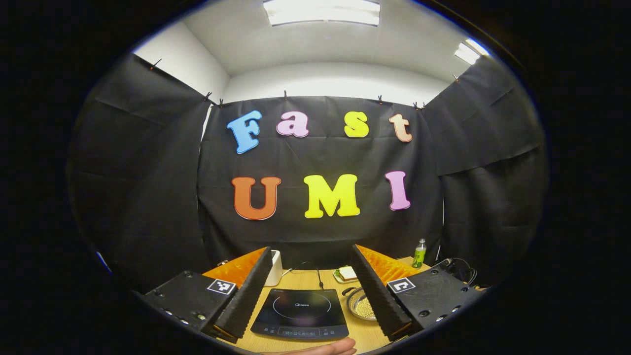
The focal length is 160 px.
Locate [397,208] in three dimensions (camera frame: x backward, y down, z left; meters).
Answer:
(-0.861, 0.199, -0.505)

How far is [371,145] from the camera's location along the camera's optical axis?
95.7 cm

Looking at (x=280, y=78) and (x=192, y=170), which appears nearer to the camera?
(x=192, y=170)

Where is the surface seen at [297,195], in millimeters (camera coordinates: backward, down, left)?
(-877, 98, 97)

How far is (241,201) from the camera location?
0.832 metres

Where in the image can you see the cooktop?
[299, 313]

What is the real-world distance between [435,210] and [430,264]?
0.441 meters

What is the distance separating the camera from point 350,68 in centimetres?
140.4

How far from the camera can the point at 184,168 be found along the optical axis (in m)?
0.705

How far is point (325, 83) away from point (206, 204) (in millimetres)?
1677

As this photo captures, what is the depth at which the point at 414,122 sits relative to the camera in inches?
38.33

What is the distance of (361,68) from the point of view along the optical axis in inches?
54.11

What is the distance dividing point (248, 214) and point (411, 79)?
2.232 m

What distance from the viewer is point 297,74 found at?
4.850 feet

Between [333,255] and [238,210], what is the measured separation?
0.624 meters

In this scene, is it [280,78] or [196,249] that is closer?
[196,249]

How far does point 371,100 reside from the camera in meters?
1.009

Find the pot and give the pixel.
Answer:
(360, 305)

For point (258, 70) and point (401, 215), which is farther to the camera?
point (258, 70)
